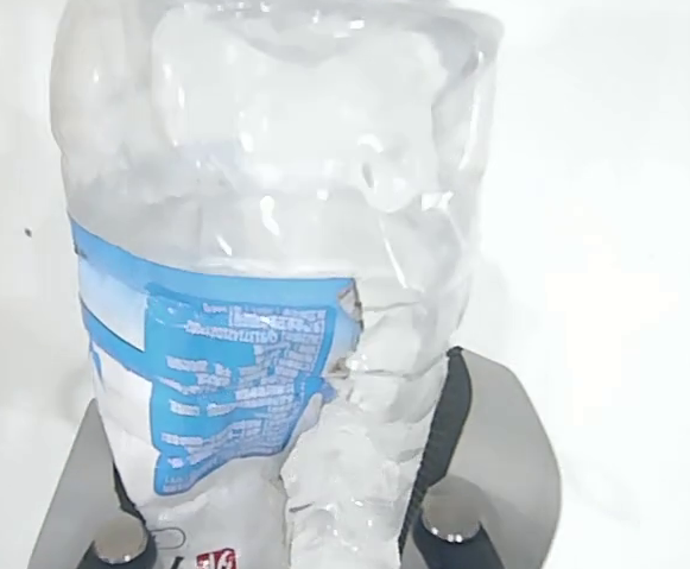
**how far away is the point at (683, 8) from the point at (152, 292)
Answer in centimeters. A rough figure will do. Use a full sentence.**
The point at (683, 8) lies at a distance from the point at (152, 292) of about 19cm.

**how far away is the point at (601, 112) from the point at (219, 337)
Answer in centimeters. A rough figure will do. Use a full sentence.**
The point at (601, 112) lies at a distance from the point at (219, 337) of about 16cm.

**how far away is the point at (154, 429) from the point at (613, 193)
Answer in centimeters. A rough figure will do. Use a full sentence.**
The point at (154, 429) lies at a distance from the point at (613, 193) of about 17cm.

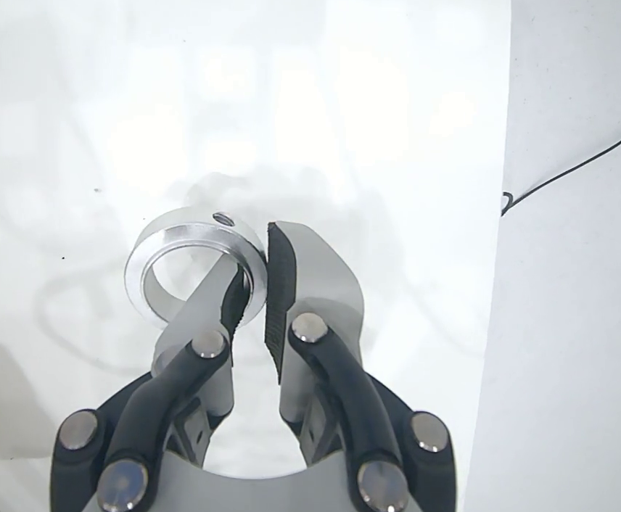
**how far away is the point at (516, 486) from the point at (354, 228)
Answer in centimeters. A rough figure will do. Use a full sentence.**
The point at (516, 486) lies at a distance from the point at (354, 228) of about 139cm.

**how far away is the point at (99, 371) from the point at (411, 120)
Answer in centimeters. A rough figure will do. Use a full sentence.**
The point at (99, 371) lies at a distance from the point at (411, 120) of about 19cm.

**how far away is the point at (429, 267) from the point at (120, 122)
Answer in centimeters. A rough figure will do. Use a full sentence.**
The point at (429, 267) lies at a distance from the point at (120, 122) of about 14cm.

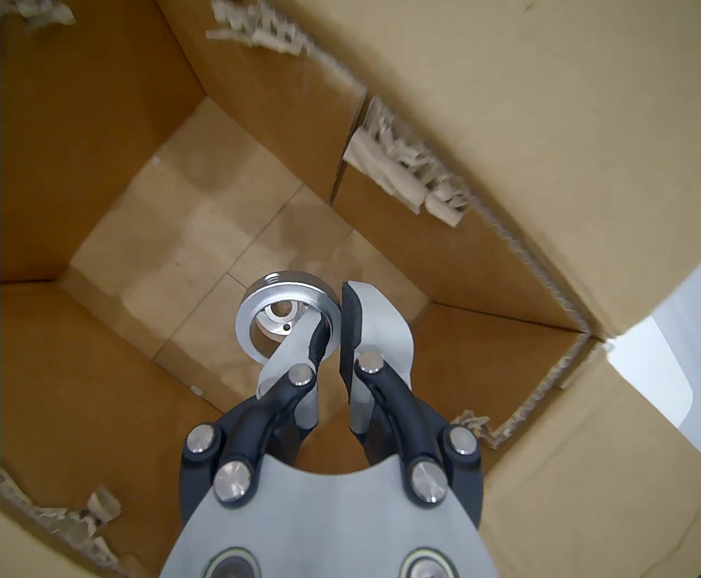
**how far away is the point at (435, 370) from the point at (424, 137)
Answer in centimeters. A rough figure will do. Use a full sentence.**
The point at (435, 370) lies at a distance from the point at (424, 137) of about 17cm.

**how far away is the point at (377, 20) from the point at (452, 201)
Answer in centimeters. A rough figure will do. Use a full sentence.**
The point at (377, 20) lies at a distance from the point at (452, 201) of about 7cm.

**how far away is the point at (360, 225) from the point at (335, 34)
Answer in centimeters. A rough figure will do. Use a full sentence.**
The point at (360, 225) lies at a distance from the point at (335, 34) of about 15cm.

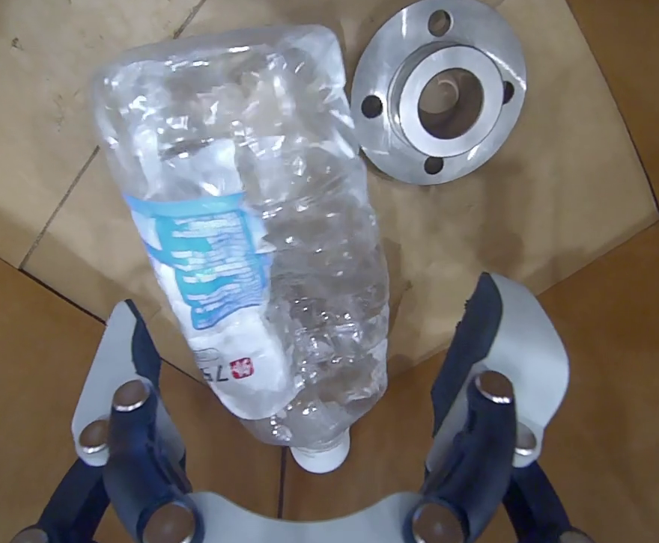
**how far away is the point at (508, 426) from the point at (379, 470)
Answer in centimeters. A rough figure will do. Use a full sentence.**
The point at (508, 426) lies at a distance from the point at (379, 470) of about 12cm.

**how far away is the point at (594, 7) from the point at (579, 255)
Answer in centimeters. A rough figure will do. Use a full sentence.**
The point at (594, 7) lies at a distance from the point at (579, 255) of about 10cm.

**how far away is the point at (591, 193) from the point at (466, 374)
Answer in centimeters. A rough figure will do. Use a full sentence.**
The point at (591, 193) lies at a distance from the point at (466, 374) of about 11cm.

